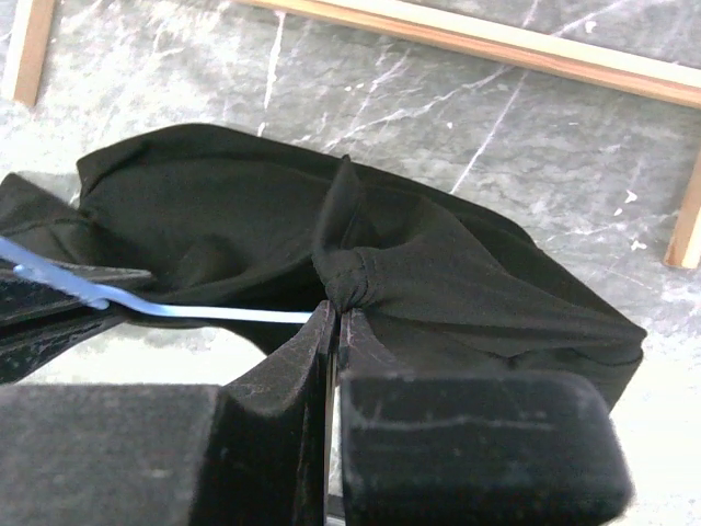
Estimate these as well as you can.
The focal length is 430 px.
The spot at [52, 326] is how far from the camera? Answer in m. Round it.
Answer:
About 0.14 m.
What's the distance between the spot at [52, 326] and the spot at [101, 102]? Answer in m. Round it.
Answer:
About 0.33 m.
How far away does the spot at [604, 99] sit from the point where this was shot? Answer in m. Round it.
Answer:
About 0.36 m.
What's the distance from my viewpoint to the spot at [231, 202]? Answer in m. Round it.
Answer:
About 0.36 m.
